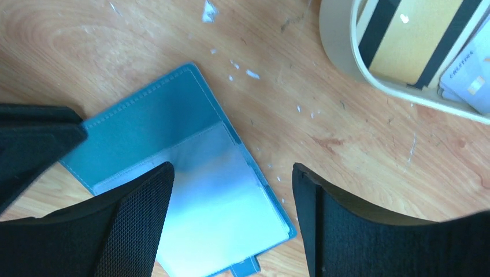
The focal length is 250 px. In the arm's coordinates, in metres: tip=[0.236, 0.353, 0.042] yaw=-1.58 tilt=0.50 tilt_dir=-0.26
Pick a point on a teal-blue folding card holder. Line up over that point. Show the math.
Teal-blue folding card holder: pixel (162, 115)
Spot straight below the gripper: (231, 161)
Error right in the picture ≈ -0.039 m
Error up in the picture ≈ 0.030 m
Picture right, in the arm's axes = (cos(yaw), sin(yaw)) = (cos(-1.58), sin(-1.58)) = (-0.009, -1.000)
Picture up, in the arm's axes = (-sin(yaw), cos(yaw)) = (1.000, -0.009)
Move = error right × picture right + error up × picture up = -0.039 × (-0.009, -1.000) + 0.030 × (1.000, -0.009) = (0.030, 0.039) m
Goal = tip + move = (0.236, 0.353) + (0.030, 0.039) = (0.266, 0.392) m
Length of the move = √(0.030² + 0.039²) = 0.049 m
Already lined up (within 0.02 m)? 0.049 ≥ 0.02, so no
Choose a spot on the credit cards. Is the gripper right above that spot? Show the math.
Credit cards: pixel (416, 34)
Spot straight below the gripper: (231, 161)
Error right in the picture ≈ 0.109 m
Error up in the picture ≈ 0.076 m
Picture right, in the arm's axes = (cos(yaw), sin(yaw)) = (cos(-1.58), sin(-1.58)) = (-0.009, -1.000)
Picture up, in the arm's axes = (-sin(yaw), cos(yaw)) = (1.000, -0.009)
Move = error right × picture right + error up × picture up = 0.109 × (-0.009, -1.000) + 0.076 × (1.000, -0.009) = (0.075, -0.110) m
Goal = tip + move = (0.236, 0.353) + (0.075, -0.110) = (0.311, 0.243) m
Length of the move = √(0.075² + (-0.110)²) = 0.133 m
Lined up (within 0.02 m)? 0.133 ≥ 0.02, so no
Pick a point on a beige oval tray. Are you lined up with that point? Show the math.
Beige oval tray: pixel (336, 34)
Spot straight below the gripper: (231, 161)
Error right in the picture ≈ 0.049 m
Error up in the picture ≈ 0.075 m
Picture right, in the arm's axes = (cos(yaw), sin(yaw)) = (cos(-1.58), sin(-1.58)) = (-0.009, -1.000)
Picture up, in the arm's axes = (-sin(yaw), cos(yaw)) = (1.000, -0.009)
Move = error right × picture right + error up × picture up = 0.049 × (-0.009, -1.000) + 0.075 × (1.000, -0.009) = (0.075, -0.050) m
Goal = tip + move = (0.236, 0.353) + (0.075, -0.050) = (0.311, 0.303) m
Length of the move = √(0.075² + (-0.050)²) = 0.090 m
Lined up (within 0.02 m)? 0.090 ≥ 0.02, so no
